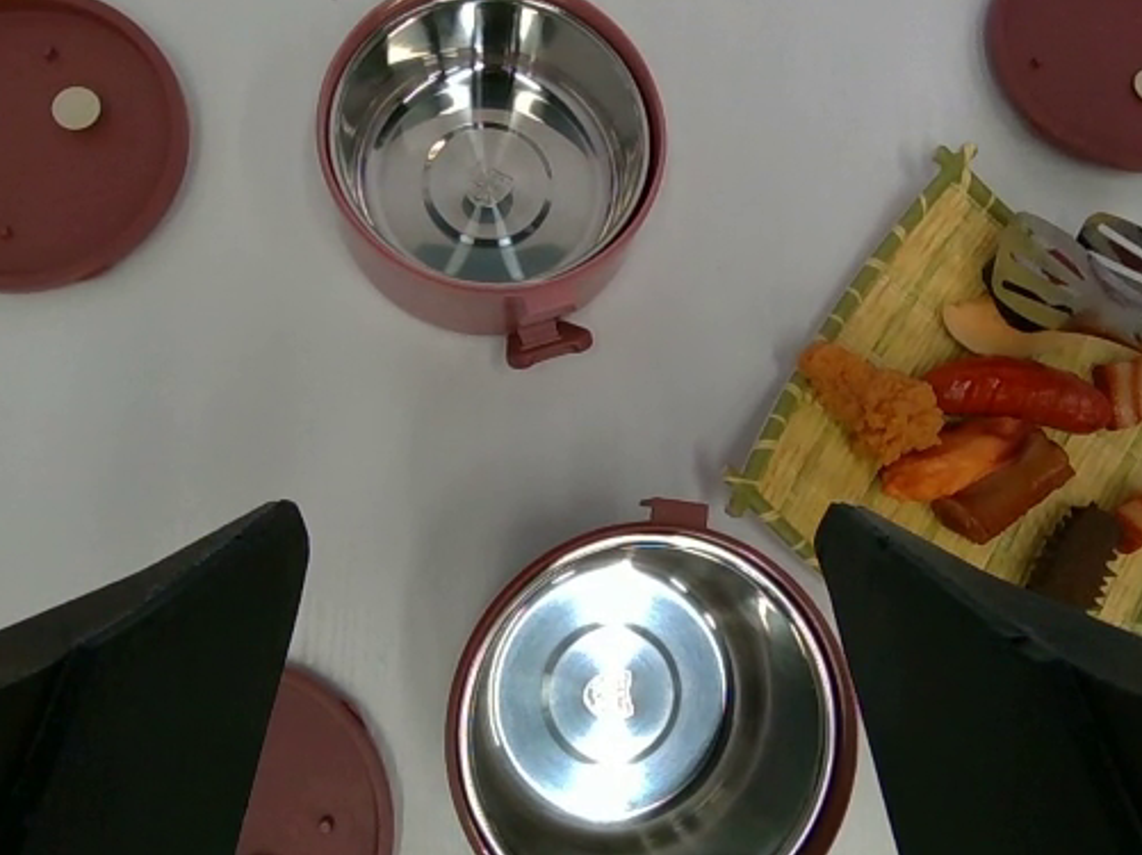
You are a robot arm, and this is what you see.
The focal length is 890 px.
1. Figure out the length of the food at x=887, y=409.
61 mm.
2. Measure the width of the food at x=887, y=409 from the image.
33 mm.
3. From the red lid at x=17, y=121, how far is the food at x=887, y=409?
415 mm.
